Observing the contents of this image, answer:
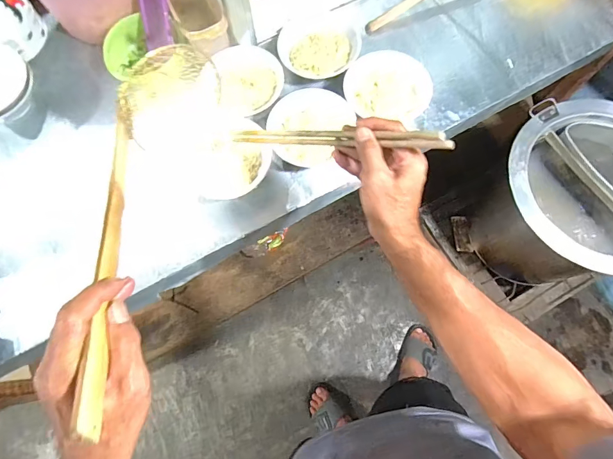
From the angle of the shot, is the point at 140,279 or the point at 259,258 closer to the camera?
the point at 140,279

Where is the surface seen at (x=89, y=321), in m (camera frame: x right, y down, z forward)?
(-0.165, 0.070, 0.280)

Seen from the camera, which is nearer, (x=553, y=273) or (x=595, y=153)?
(x=595, y=153)

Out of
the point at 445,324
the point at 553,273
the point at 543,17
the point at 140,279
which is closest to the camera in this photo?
the point at 445,324

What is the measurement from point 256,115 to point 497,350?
0.57 metres

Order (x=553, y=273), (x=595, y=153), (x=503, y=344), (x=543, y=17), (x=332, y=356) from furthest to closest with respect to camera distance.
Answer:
(x=332, y=356)
(x=553, y=273)
(x=595, y=153)
(x=543, y=17)
(x=503, y=344)

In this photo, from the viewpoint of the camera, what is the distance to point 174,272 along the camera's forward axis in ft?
2.13

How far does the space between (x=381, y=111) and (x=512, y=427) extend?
52.6 centimetres

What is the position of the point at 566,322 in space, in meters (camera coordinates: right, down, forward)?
(0.937, 0.336, 1.339)

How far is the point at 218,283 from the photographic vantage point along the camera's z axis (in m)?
1.27

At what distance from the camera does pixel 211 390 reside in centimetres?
133.9

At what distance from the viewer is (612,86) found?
3.122 ft

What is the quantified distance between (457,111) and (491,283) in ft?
1.96

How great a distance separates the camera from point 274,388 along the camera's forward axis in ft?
4.37

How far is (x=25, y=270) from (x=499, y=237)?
1191mm

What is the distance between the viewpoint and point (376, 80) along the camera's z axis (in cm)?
70.5

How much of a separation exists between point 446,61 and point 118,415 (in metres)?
0.81

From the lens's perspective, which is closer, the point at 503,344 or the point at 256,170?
the point at 503,344

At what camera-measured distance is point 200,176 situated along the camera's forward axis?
0.68 m

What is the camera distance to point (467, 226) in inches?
44.51

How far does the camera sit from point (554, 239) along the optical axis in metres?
0.77

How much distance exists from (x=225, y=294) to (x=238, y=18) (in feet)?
2.83

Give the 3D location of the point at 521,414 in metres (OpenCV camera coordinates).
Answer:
(0.195, 0.168, 0.337)
